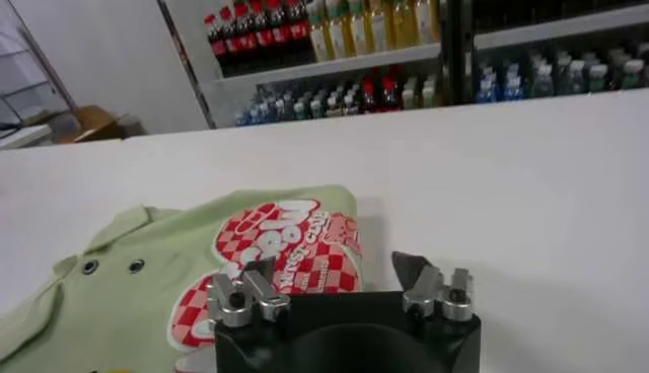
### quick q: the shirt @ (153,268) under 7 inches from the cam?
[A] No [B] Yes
A

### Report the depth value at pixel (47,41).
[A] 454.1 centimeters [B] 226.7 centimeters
B

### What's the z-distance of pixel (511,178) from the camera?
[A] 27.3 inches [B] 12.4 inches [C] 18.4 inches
B

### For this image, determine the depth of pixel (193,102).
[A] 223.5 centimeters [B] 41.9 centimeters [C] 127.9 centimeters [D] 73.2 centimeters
A

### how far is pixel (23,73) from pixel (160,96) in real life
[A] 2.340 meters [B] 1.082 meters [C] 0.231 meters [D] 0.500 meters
B

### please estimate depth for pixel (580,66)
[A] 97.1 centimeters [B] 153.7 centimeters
A

